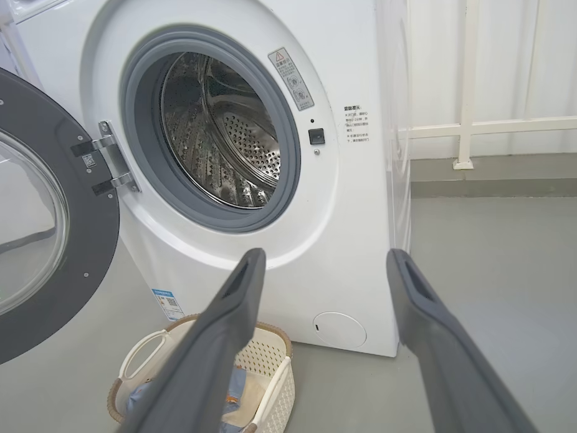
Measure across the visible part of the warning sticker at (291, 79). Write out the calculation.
Physical size ≈ 7.8 cm
Opposite edges: (275, 50), (308, 107)
Apparent size = √((308 - 275)² + (107 - 50)²) = 66 px
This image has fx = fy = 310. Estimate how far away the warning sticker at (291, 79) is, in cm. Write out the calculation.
Depth = focal length × physical size / apparent size = 310 × 7.8 / 66 = 36.6 cm
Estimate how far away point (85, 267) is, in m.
0.512
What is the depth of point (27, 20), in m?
0.444
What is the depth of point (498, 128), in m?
1.002
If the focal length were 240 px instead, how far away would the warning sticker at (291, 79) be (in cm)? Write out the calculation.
Depth = focal length × physical size / apparent size = 240 × 7.8 / 66 = 28.4 cm
